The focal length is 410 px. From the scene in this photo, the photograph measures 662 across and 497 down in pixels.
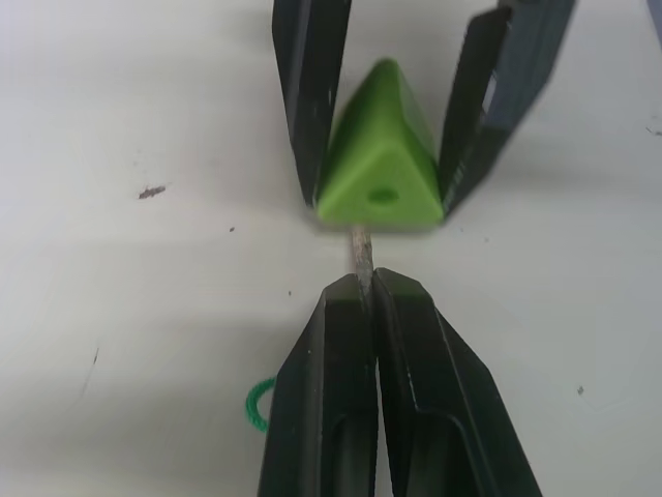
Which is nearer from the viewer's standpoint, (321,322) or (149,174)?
(321,322)

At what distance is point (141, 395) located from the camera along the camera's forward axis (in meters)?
0.087

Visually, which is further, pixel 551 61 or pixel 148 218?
pixel 148 218

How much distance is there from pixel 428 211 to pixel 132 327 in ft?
0.243

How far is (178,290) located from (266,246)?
0.023 meters

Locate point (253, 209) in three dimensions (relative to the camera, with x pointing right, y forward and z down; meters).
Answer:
(-0.020, 0.106, -0.010)

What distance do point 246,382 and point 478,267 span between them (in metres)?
0.063

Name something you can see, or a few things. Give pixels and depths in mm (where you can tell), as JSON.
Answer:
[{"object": "lace", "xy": [361, 261]}, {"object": "green block", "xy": [381, 170], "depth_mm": 91}]

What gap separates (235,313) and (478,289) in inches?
2.34

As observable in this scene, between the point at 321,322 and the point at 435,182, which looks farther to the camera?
the point at 435,182

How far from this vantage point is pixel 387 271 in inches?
3.83

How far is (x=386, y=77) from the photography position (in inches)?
4.04

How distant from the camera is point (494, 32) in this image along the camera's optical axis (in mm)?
82

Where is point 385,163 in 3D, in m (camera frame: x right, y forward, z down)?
(0.012, 0.090, -0.019)

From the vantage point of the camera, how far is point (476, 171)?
92mm

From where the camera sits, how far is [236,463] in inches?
3.23

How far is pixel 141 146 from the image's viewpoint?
0.371 ft

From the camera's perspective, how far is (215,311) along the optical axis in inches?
3.74
